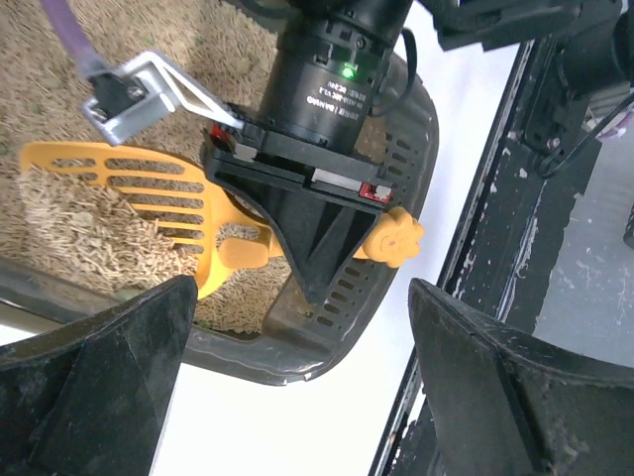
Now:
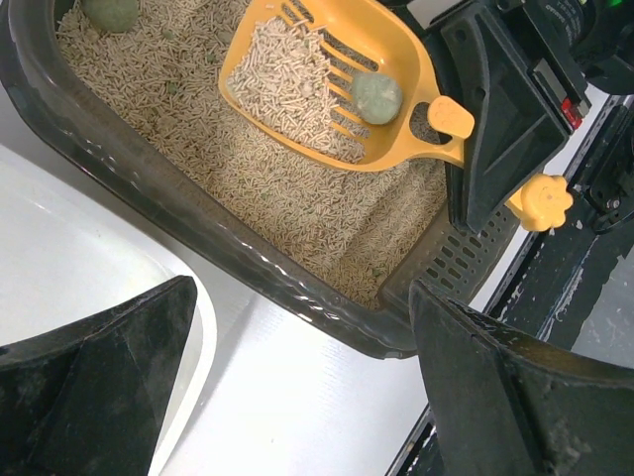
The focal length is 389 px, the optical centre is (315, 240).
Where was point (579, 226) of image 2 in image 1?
[523, 175]
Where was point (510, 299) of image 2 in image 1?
[463, 269]
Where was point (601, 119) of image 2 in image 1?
[526, 53]
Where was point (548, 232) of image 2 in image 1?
[489, 190]
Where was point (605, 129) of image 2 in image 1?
[530, 65]
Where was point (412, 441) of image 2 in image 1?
[394, 433]
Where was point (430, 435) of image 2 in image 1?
[408, 425]
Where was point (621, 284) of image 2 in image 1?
[585, 222]
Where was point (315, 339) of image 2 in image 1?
hidden
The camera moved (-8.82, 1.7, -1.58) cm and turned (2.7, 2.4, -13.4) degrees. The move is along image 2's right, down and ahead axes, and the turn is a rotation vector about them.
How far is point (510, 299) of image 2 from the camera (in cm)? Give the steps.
In image 1: (463, 269)
Lens distortion: small
Without the rotation = (463, 269) rotated by (-2.7, -2.4, 13.4) degrees = (433, 318)
Shift in x = 433 - 510 = -77 px
Pixels from centre = 433 - 315 = 118 px
Depth = (focal length * move right - pixels from centre * move ahead) / shift = (389 * (-8.82) - 118 * (-1.58)) / (-77) = (-3430.98 - (-186.44)) / (-77) = -3244.54 / (-77) = 42.1 cm
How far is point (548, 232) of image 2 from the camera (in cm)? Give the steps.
In image 1: (489, 190)
Lens distortion: small
Without the rotation = (489, 190) rotated by (-2.7, -2.4, 13.4) degrees = (474, 248)
Shift in x = 474 - 548 = -74 px
Pixels from centre = 474 - 315 = 159 px
Depth = (focal length * move right - pixels from centre * move ahead) / shift = (389 * (-8.82) - 159 * (-1.58)) / (-74) = (-3430.98 - (-251.22)) / (-74) = -3179.76 / (-74) = 43.0 cm
